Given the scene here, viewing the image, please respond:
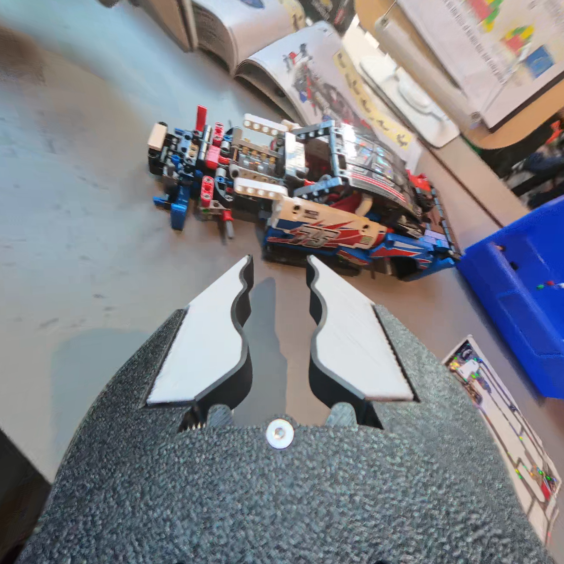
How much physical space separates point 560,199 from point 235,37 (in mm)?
398

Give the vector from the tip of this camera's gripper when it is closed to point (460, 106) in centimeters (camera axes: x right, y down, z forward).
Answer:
(26.2, -24.3, 19.4)

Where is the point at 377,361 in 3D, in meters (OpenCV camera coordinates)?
(0.029, 0.024, 0.073)

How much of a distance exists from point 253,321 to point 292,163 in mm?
125

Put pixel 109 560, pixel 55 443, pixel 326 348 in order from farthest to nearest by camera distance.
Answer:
pixel 55 443
pixel 326 348
pixel 109 560

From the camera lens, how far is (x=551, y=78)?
321 millimetres

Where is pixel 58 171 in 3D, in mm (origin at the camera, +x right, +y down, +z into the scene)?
(-155, -76, 163)

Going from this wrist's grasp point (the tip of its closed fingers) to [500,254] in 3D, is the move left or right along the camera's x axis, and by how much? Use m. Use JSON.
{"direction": "right", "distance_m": 0.243}

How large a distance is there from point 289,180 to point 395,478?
17.7 cm

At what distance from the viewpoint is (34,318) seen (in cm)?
13.0

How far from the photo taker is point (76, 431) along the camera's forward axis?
0.382 ft

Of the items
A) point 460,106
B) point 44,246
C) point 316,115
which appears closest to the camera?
point 44,246

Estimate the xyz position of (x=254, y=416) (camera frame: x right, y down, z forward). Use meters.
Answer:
(-0.018, 0.087, 0.153)

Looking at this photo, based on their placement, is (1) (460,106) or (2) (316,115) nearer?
(2) (316,115)

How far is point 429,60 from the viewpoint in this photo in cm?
34.6

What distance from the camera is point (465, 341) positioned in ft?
0.866

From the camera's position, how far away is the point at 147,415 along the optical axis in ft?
0.192

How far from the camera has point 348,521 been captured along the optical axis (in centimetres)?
4.0

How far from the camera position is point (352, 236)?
19.8 centimetres

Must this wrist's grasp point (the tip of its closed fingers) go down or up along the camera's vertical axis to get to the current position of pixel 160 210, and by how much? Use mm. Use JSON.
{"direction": "up", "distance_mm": 41}

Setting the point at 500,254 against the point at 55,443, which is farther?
the point at 500,254

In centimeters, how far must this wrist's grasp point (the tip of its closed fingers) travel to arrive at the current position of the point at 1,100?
22.7

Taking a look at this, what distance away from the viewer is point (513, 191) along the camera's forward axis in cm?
152.0

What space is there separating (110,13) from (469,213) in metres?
0.528

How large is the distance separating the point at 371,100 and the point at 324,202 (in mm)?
326

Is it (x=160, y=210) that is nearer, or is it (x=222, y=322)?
(x=222, y=322)
